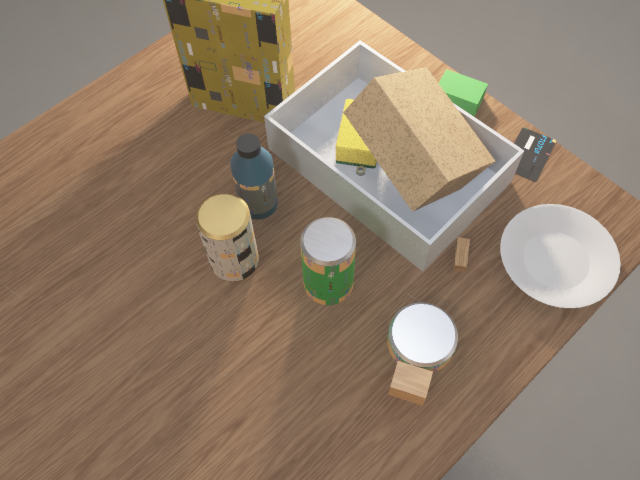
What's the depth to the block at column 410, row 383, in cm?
Approximately 80.1 cm.
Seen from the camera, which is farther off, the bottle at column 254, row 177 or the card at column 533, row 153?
The card.
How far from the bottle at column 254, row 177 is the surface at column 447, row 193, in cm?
Approximately 26.6 cm.
